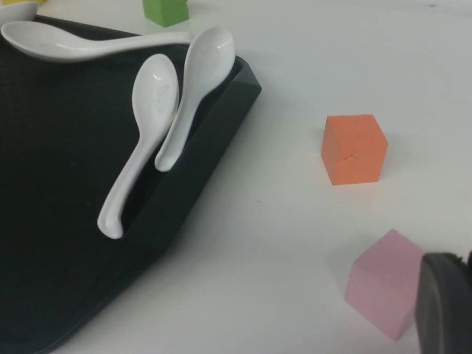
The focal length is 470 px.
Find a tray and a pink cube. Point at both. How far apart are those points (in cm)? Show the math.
Tray: at (7, 162), depth ≈ 32.4 cm
Pink cube: at (380, 286), depth ≈ 22.4 cm
Offset in the image plane ≈ 24.0 cm
Depth offset = 32.4 - 22.4 = 10.0 cm
Distance = sqrt(offset in the image plane^2 + depth offset^2) = sqrt(24.0^2 + 10.0^2) = 26.0 cm
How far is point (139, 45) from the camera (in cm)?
42.5
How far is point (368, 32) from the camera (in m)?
0.49
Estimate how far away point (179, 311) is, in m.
0.25
